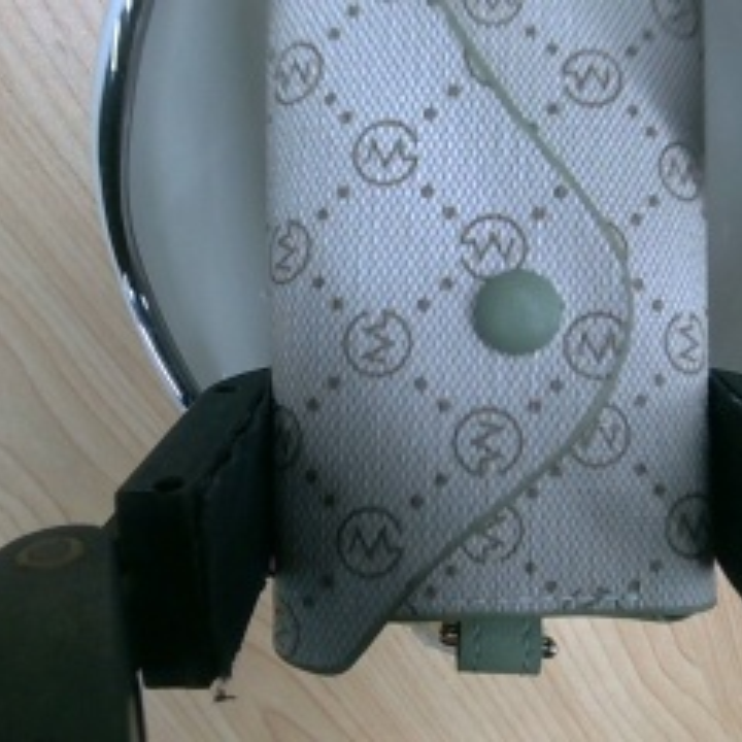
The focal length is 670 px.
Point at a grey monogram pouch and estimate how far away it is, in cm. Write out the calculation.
Position in the image: (490, 310)
Endpoints: (276, 337), (705, 328)
Apparent size = sqrt((705 - 276)^2 + (337 - 328)^2) = 429 px
Actual size ≈ 5.2 cm
Depth = focal length * actual size / apparent size = 670 * 5.2 / 429 = 8.1 cm
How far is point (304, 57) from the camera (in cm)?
7.7
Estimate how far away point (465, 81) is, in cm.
7.6
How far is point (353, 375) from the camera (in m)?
0.08
